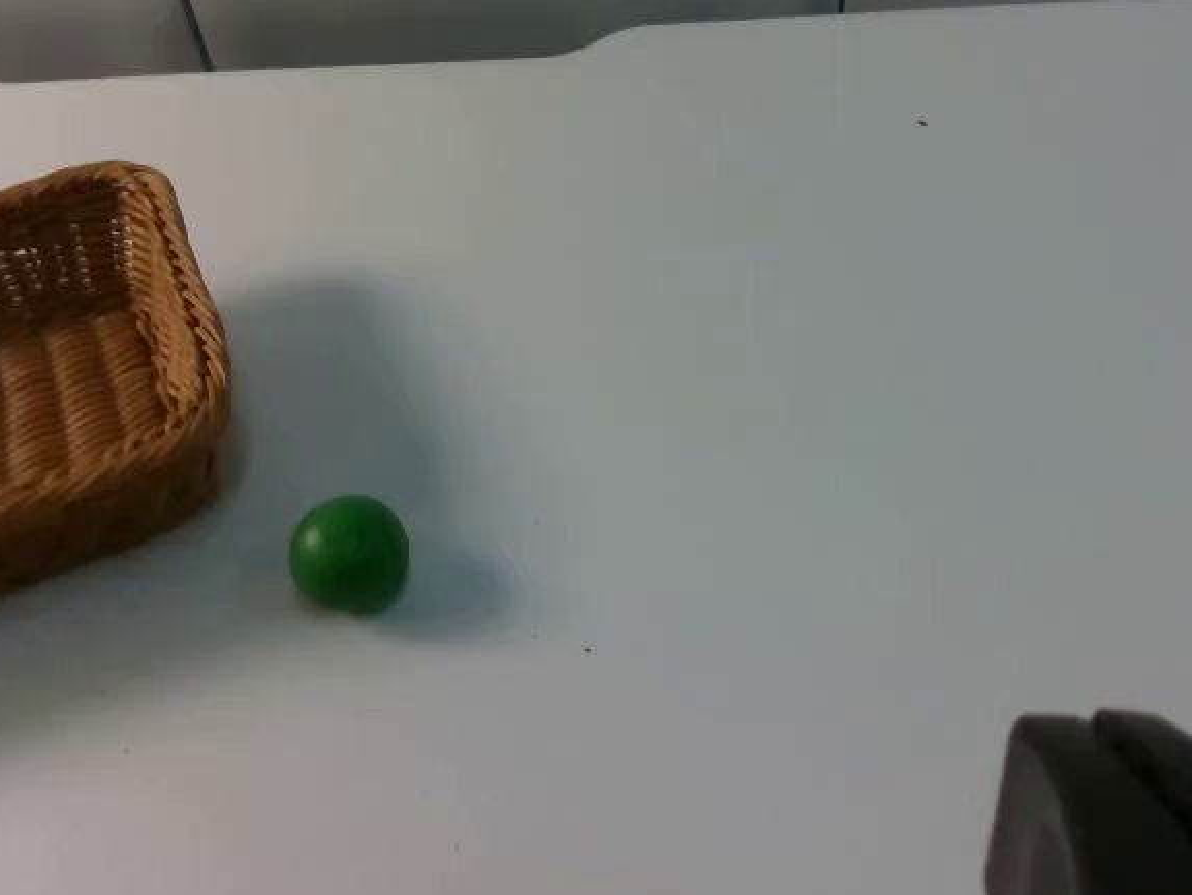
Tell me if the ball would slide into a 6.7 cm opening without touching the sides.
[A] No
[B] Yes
B
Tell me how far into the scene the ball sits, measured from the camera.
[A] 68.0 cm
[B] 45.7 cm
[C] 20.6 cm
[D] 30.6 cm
B
